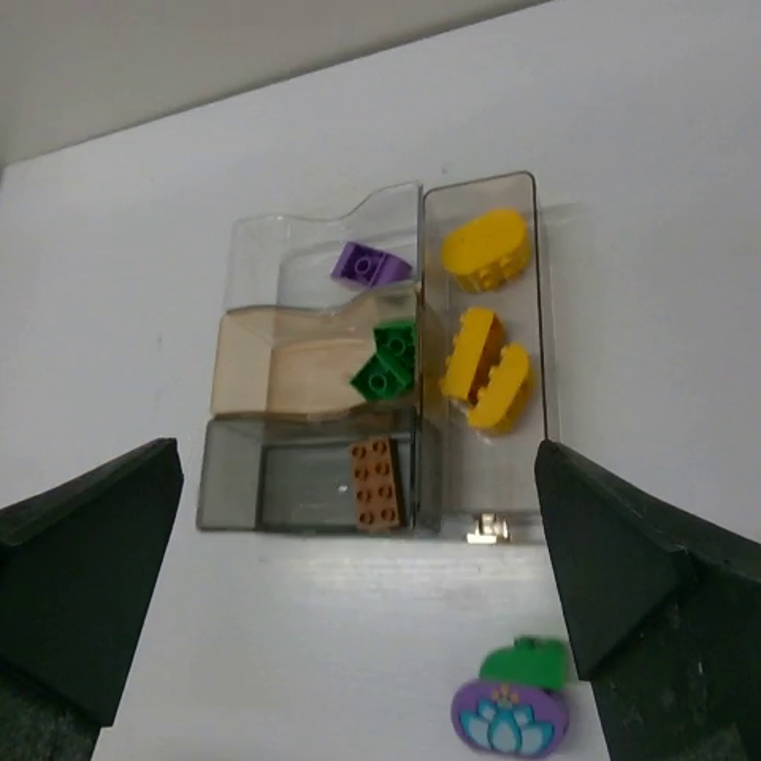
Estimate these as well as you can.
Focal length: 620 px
The arm sets a ruler down so it separates the orange-brown brick at (374, 487) from the small green curved brick at (533, 661). Which side of the ruler is the orange-brown brick at (374, 487) on in the image, left or right?
[A] left
[B] right
[A] left
Going to the orange-brown brick at (374, 487) after the small green curved brick at (533, 661), would the gripper head left or right?
[A] right
[B] left
[B] left
If paint floods the photo upward from the bottom, does the small green curved brick at (533, 661) stay clear of it longer than the orange-brown brick at (374, 487)?
[A] no
[B] yes
[A] no
